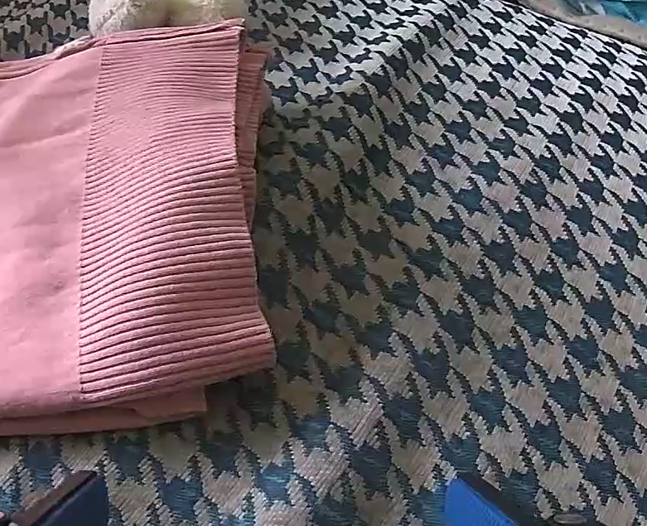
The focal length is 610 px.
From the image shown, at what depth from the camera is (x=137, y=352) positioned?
202 millimetres

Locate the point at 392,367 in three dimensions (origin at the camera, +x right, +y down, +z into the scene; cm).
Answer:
(2.5, 3.8, 22.4)

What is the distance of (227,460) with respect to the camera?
202 mm

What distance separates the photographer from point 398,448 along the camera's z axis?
0.204 metres

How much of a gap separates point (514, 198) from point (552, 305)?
0.059 m

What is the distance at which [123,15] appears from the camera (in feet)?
1.119

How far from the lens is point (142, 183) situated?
0.239 m

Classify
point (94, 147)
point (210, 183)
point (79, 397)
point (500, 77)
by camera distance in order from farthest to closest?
point (500, 77)
point (94, 147)
point (210, 183)
point (79, 397)

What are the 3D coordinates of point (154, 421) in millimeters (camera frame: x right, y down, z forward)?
(-59, 55, 208)

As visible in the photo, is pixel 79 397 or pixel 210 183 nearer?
pixel 79 397

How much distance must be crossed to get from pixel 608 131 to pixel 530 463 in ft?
0.663

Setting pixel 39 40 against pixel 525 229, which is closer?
pixel 525 229

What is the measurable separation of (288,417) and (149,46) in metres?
0.200

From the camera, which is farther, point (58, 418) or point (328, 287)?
point (328, 287)

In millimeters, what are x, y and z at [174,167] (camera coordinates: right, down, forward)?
(-58, -38, 237)

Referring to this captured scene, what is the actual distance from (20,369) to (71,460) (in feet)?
0.125

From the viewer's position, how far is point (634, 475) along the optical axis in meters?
0.197

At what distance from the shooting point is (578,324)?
0.239 m

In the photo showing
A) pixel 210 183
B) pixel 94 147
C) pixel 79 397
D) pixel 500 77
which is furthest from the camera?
pixel 500 77

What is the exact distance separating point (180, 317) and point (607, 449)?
163 mm

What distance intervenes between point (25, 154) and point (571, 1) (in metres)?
0.386

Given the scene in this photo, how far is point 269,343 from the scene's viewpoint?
0.703 feet

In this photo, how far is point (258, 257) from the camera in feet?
0.842
